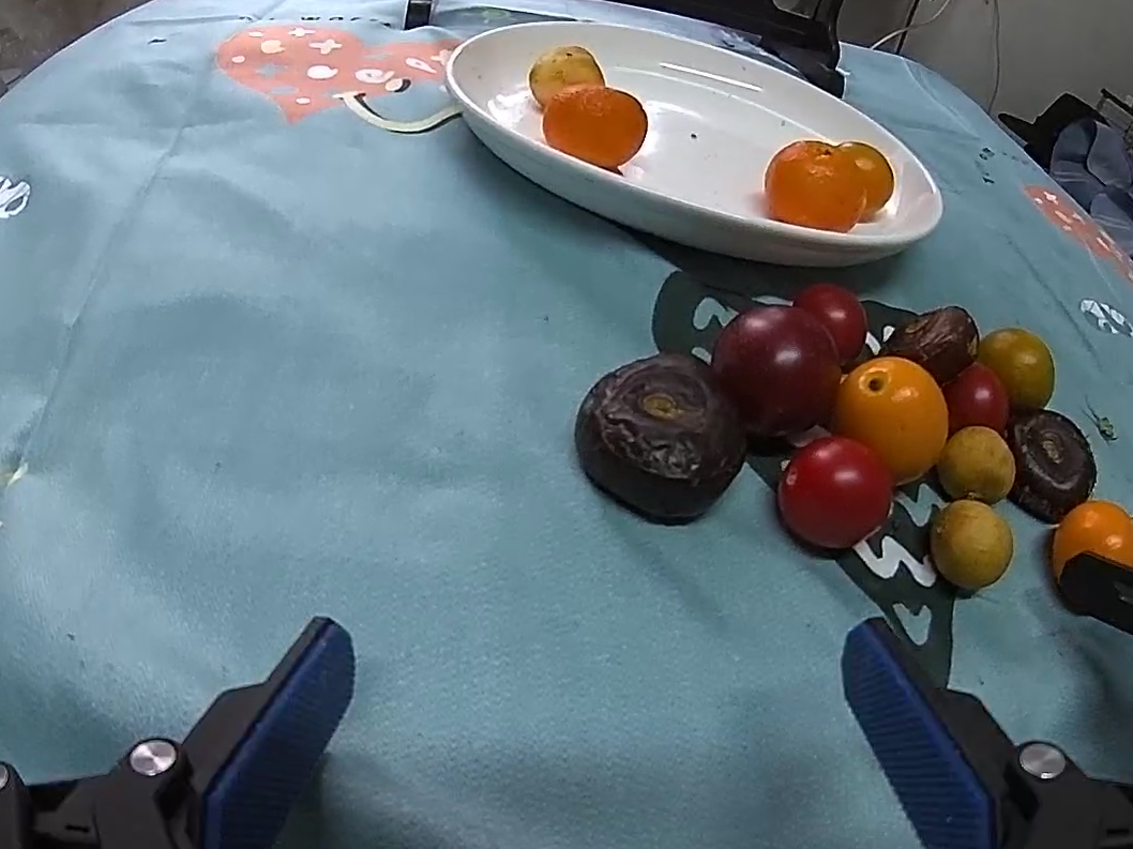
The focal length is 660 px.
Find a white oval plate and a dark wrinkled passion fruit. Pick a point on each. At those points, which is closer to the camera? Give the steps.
White oval plate: at (723, 111), depth: about 36.3 cm
Dark wrinkled passion fruit: at (658, 430), depth: about 16.1 cm
Compare the depths: 16.1 < 36.3
Closer to the camera: dark wrinkled passion fruit
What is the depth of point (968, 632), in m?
0.16
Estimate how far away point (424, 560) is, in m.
0.14
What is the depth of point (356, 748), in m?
0.11
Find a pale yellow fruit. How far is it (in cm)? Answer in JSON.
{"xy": [562, 67], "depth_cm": 28.7}
